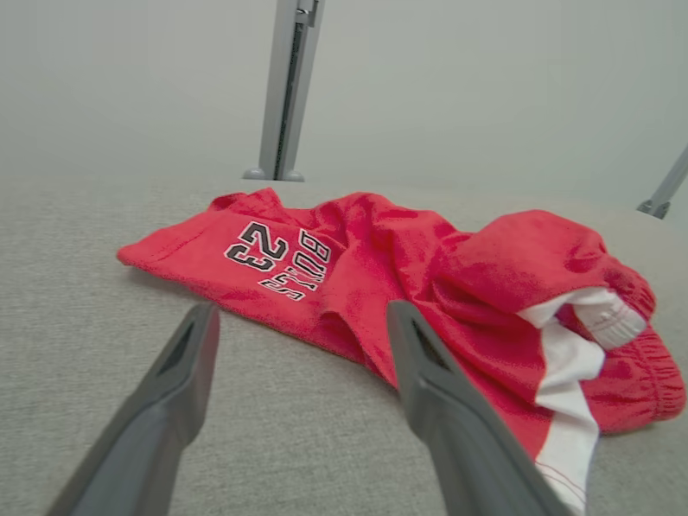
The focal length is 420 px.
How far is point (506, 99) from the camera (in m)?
0.804
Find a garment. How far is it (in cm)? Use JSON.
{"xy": [534, 305], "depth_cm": 19.8}
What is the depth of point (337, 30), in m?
0.654
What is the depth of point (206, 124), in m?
0.690
